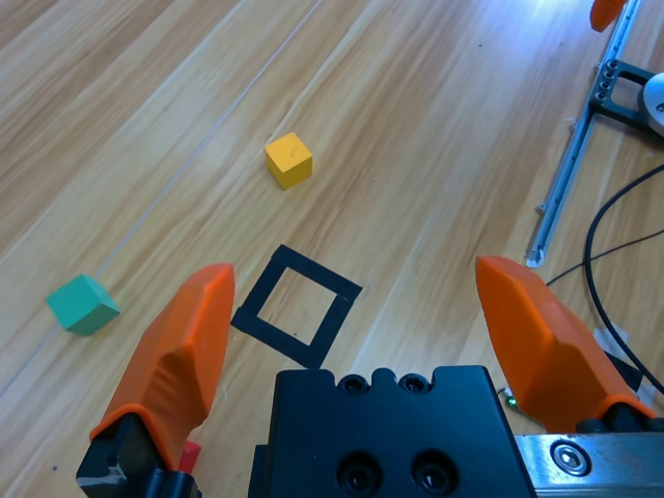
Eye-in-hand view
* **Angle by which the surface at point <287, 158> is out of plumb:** 87 deg
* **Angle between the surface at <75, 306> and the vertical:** 89 deg
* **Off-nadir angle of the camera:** 22 deg
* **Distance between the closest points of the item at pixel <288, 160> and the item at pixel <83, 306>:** 20.8 cm
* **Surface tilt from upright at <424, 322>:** 90 deg
